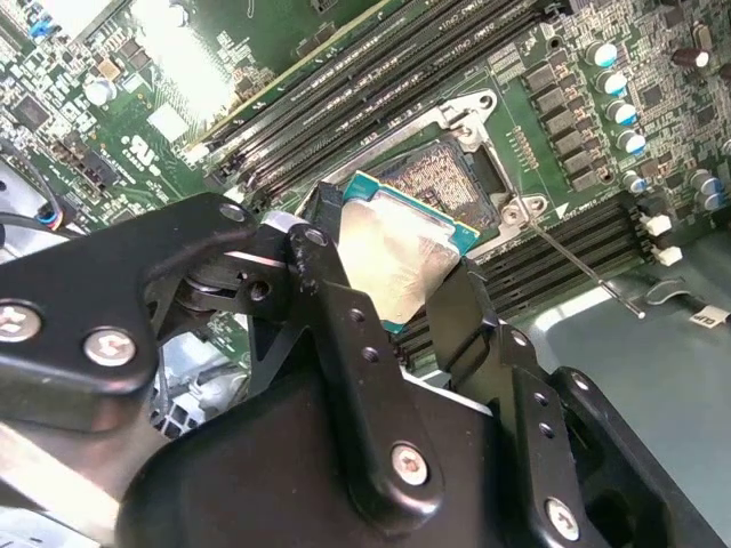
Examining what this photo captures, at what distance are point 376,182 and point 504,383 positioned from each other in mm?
67

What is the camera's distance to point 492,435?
0.283 feet

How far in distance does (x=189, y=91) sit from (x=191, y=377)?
0.187 metres

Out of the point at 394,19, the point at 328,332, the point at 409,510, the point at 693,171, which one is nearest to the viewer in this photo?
the point at 409,510

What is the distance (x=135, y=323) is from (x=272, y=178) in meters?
0.146

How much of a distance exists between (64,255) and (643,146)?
0.682 ft

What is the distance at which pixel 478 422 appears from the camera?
87mm

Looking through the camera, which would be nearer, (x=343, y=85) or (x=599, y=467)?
(x=599, y=467)

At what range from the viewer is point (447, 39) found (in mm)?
171

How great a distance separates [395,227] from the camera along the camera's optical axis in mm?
139

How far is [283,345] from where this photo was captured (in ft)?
0.314

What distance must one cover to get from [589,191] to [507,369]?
0.141m

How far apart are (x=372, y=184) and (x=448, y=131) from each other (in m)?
0.074

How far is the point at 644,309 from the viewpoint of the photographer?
21.9cm

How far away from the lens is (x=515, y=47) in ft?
0.571

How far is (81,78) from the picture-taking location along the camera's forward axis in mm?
181

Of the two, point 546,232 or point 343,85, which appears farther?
point 546,232

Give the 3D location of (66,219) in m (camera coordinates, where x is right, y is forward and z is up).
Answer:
(-0.143, 0.217, 0.025)

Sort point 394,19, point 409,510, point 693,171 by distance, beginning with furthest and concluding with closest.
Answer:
point 693,171, point 394,19, point 409,510

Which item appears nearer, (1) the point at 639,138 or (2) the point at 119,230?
(2) the point at 119,230

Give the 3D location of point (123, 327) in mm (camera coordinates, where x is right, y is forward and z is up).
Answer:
(-34, 64, -8)

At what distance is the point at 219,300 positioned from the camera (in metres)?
0.100

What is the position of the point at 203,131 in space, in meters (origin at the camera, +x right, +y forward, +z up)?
(-0.068, 0.193, 0.060)
